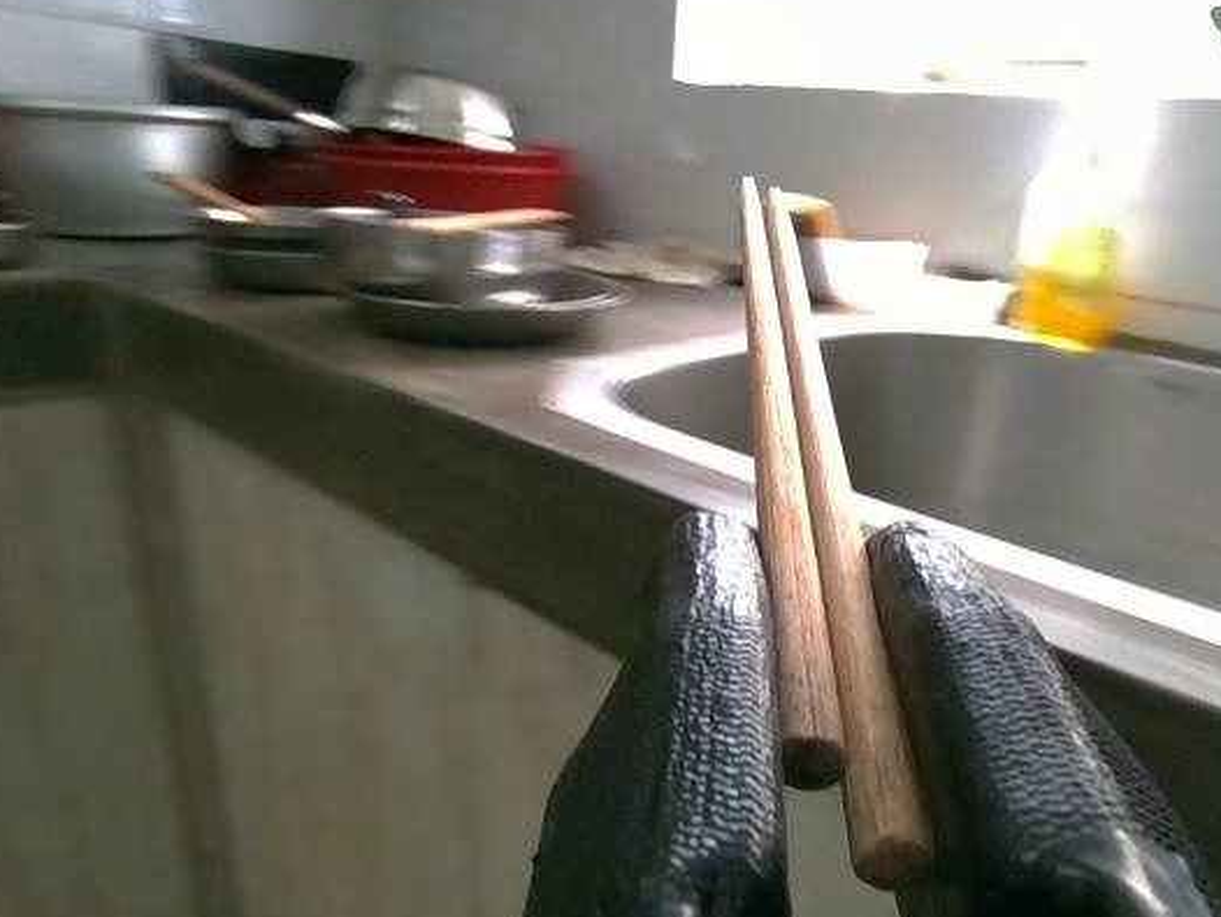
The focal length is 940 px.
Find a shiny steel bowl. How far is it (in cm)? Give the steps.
Position in the image: (405, 103)
Edge pixels: (344, 93), (509, 119)
Apparent size = √((509 − 344)² + (119 − 93)²) = 167 px
Physical size ≈ 16.6 cm
Distance from the camera = focal length × physical size / apparent size = 940 × 16.6 / 167 = 93.4 cm
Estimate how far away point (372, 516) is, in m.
0.491
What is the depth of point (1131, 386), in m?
0.692
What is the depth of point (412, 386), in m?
0.455
